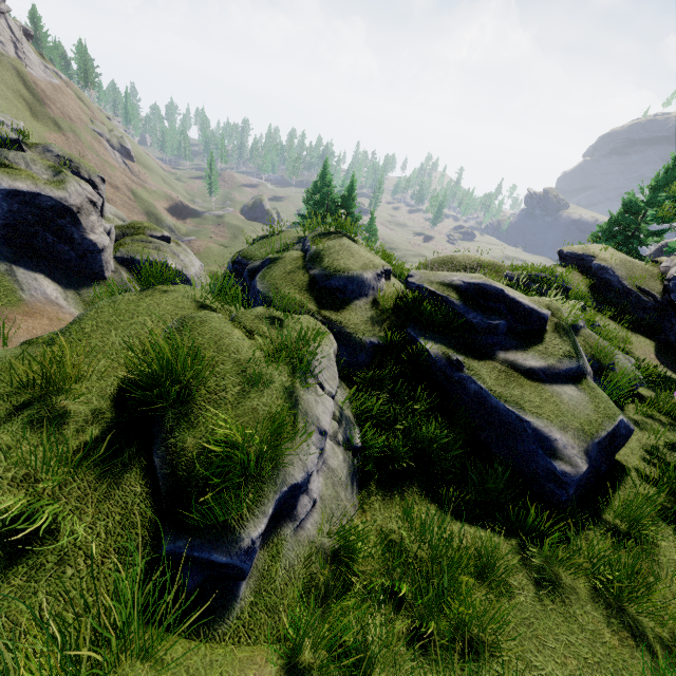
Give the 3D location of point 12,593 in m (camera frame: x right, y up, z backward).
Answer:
(-2.42, -1.89, -2.51)

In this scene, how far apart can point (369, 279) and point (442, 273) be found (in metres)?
2.07

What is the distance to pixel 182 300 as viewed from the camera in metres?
6.32

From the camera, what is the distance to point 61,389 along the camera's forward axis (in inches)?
148

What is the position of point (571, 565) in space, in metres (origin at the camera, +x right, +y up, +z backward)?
(3.23, -3.15, -4.67)

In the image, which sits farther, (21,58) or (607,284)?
(21,58)

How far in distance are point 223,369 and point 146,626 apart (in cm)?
269

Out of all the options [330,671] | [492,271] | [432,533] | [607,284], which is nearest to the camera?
[330,671]

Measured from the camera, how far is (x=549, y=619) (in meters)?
4.21

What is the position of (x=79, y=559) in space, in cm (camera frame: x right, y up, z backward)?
(-220, -188, -287)

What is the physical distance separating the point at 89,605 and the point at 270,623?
1731 millimetres

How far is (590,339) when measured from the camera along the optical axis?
10195 millimetres

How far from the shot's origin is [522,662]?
373cm

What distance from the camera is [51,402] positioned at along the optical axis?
3477 mm

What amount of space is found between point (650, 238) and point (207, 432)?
38071mm

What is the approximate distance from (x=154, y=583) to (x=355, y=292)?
6.95 m

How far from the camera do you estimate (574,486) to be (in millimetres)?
5656

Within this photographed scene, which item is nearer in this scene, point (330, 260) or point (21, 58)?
point (330, 260)

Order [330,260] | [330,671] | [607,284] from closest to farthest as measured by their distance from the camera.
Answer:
1. [330,671]
2. [330,260]
3. [607,284]

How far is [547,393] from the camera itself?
6.70 m

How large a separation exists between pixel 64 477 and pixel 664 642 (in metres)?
7.06

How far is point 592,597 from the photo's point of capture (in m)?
4.55

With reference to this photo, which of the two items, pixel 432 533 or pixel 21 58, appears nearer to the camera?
pixel 432 533
